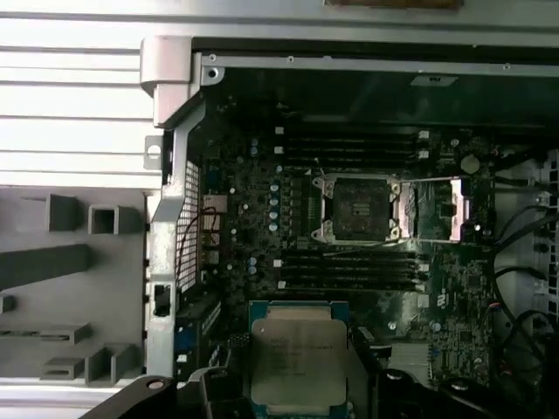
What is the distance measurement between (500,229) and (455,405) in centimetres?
33.8

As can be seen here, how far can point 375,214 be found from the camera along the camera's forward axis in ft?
1.188

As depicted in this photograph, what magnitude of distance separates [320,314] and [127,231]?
275 millimetres

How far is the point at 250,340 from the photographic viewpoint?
5.90 inches

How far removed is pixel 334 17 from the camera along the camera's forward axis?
394mm

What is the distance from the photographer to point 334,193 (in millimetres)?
363

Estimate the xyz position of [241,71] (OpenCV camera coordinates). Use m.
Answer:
(-0.024, -0.093, 0.227)

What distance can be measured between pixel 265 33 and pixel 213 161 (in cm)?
16.3

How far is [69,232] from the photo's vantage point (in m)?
0.381

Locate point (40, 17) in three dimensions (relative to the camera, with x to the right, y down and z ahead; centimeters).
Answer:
(-27.3, -22.5, 39.5)

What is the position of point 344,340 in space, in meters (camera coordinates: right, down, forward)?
(0.029, 0.055, 0.151)

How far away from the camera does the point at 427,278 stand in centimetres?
34.8

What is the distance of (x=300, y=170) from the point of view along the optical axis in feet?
1.200

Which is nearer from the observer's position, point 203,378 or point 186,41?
point 203,378

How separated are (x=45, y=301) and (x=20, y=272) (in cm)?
12.3

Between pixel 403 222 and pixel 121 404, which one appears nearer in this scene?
pixel 121 404

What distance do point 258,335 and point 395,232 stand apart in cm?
24.4

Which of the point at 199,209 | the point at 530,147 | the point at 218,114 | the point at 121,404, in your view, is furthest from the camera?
the point at 530,147

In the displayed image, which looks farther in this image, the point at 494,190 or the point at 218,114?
the point at 494,190

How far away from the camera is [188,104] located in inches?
8.86

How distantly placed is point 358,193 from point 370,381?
26.8cm

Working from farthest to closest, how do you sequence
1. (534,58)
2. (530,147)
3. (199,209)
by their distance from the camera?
(530,147)
(199,209)
(534,58)

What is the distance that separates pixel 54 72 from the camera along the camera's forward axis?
1.292 ft
